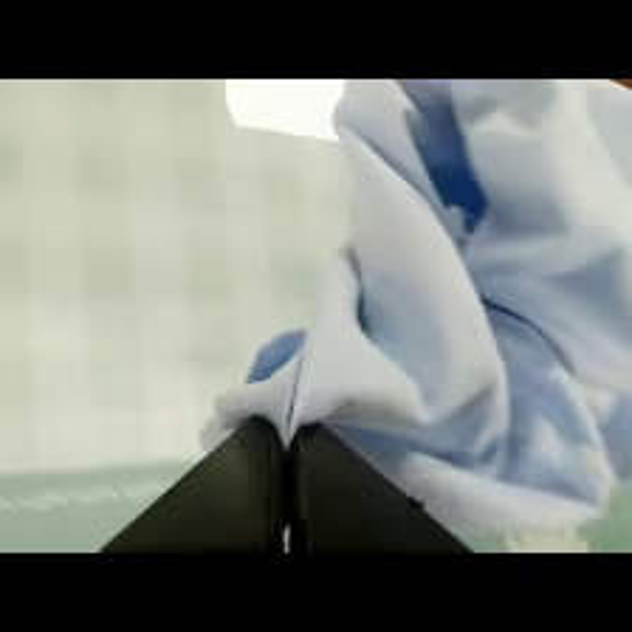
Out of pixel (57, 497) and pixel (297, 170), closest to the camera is pixel (57, 497).
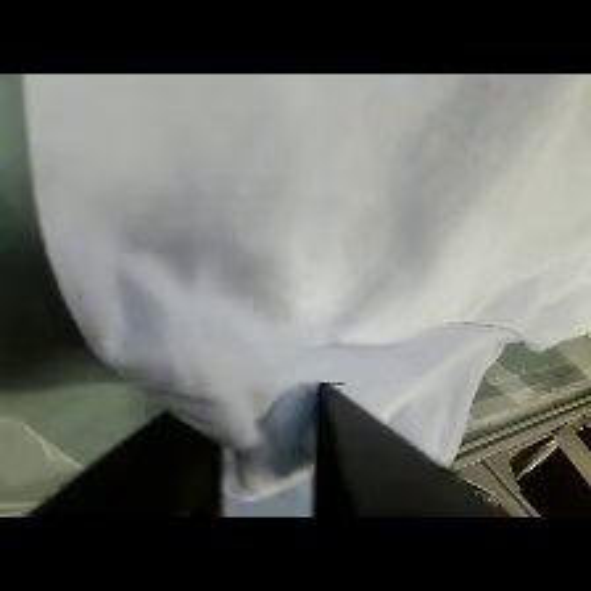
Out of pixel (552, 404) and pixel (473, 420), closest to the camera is pixel (473, 420).
